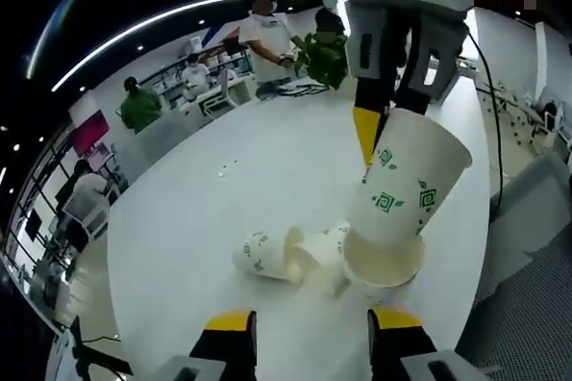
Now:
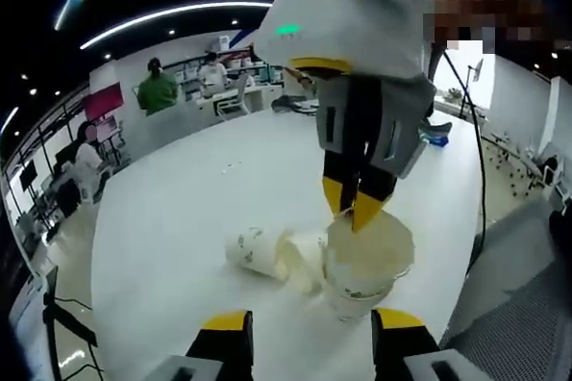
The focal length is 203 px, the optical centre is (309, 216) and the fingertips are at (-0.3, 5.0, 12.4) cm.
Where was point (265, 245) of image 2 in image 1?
[272, 250]
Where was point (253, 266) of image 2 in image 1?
[264, 273]
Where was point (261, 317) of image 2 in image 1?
[280, 321]
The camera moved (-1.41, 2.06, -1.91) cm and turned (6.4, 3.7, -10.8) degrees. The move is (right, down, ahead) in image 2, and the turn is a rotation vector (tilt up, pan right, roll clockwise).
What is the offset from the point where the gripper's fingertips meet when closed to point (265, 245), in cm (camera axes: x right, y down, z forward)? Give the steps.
Match in image 1: (272, 250)
Lens distortion: small
With the camera's turn undone = (272, 250) rotated by (-6.4, -3.7, 10.8) degrees = (249, 265)
Parallax in y = 265 - 245 = 20 px
Pixels from centre = 265 - 216 = 49 px
Depth = (focal length * move down - pixels from centre * move ahead) / parallax = (203 * 2.06 - 49 * (-1.91)) / 20 = (418.18 - (-93.59)) / 20 = 511.77 / 20 = 25.6 cm
Right of the camera = (x - centre x) * depth / focal length = (265 - 309) * 25.6 / 203 = -5.5 cm
Down from the camera = (y - centre y) * depth / focal length = (245 - 216) * 25.6 / 203 = 3.7 cm
Offset = (right, down, depth) - fingertips = (-5.5, 3.7, 25.6) - (-0.3, 5.0, 12.4) = (-5.2, -1.3, 13.2) cm
Between the fingers? no
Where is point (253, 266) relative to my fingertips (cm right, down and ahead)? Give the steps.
Match in image 1: (264, 273)
Lens distortion: small
With the camera's turn undone = (264, 273) rotated by (-6.4, -3.7, 10.8) degrees = (235, 288)
Parallax in y = 288 - 266 = 22 px
Pixels from centre = 288 - 216 = 72 px
Depth = (focal length * move down - pixels from centre * move ahead) / parallax = (203 * 2.06 - 72 * (-1.91)) / 22 = (418.18 - (-137.52)) / 22 = 555.7 / 22 = 25.3 cm
Right of the camera ≈ -7.3 cm
Down from the camera ≈ 6.5 cm
Offset = (right, down, depth) - fingertips = (-7.3, 6.5, 25.3) - (-0.3, 5.0, 12.4) = (-7.0, 1.5, 12.9) cm
Between the fingers? no
